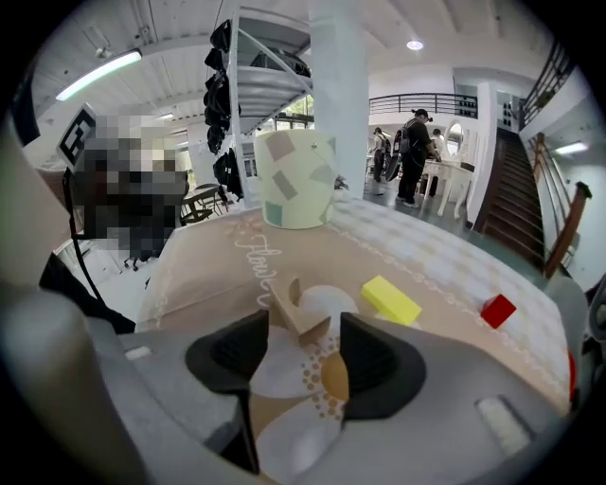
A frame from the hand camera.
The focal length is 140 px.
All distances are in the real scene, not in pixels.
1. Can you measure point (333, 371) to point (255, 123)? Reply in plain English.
As the crow flies, point (333, 371) to point (255, 123) is 2.210 m.
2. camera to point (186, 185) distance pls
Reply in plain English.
Along the camera's viewing axis, point (186, 185) is 0.140 m out.
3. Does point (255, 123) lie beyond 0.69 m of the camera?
yes
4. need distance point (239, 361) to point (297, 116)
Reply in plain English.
Point (239, 361) and point (297, 116) sit about 6.294 m from each other.
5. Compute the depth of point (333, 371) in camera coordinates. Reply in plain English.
The estimated depth of point (333, 371) from the camera is 0.089 m.
